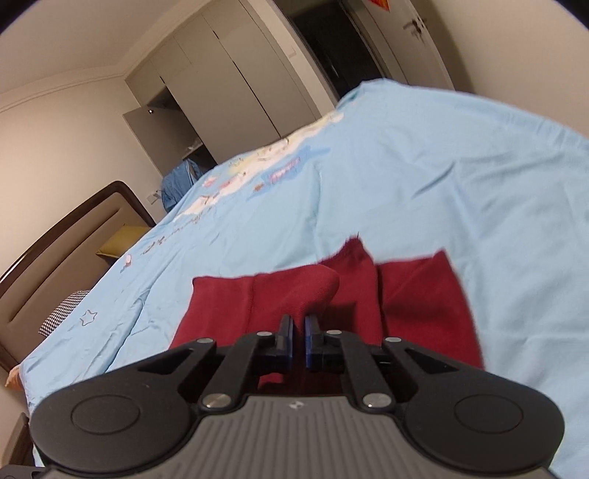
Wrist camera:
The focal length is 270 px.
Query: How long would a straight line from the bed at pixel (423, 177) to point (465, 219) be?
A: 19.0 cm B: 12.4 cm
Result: B: 12.4 cm
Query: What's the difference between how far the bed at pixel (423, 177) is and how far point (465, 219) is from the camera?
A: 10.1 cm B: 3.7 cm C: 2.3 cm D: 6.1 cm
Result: A: 10.1 cm
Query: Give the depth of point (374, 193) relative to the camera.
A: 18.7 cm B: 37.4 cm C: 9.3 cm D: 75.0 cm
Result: B: 37.4 cm
